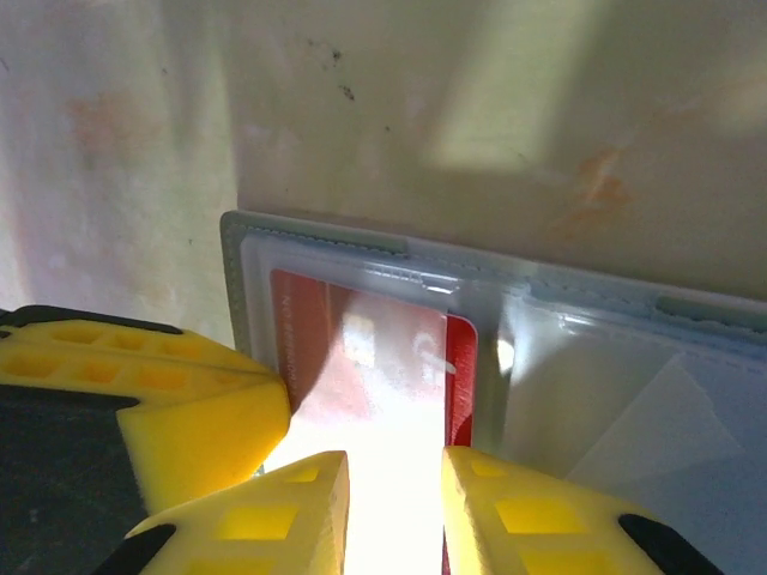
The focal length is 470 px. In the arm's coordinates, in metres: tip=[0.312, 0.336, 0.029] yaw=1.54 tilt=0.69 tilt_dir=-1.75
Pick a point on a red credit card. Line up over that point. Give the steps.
Red credit card: at (376, 368)
Where the gripper would land: (421, 448)
Gap right in the image ~ -0.012 m
Gap up in the image ~ 0.017 m
Image right, in the arm's axes = (cos(yaw), sin(yaw)) = (cos(1.54), sin(1.54)) = (0.031, 1.000)
Image up, in the arm's axes = (-sin(yaw), cos(yaw)) = (-1.000, 0.031)
Move = gap right * image right + gap up * image up = -0.012 * (0.031, 1.000) + 0.017 * (-1.000, 0.031) = (-0.017, -0.011) m
Goal = tip + move = (0.312, 0.336) + (-0.017, -0.011) = (0.295, 0.325) m
Length of the move = sqrt((-0.017)**2 + (-0.011)**2) = 0.02025 m
Lined up to begin with (within 0.02 m)? 0.02025 >= 0.02, so no
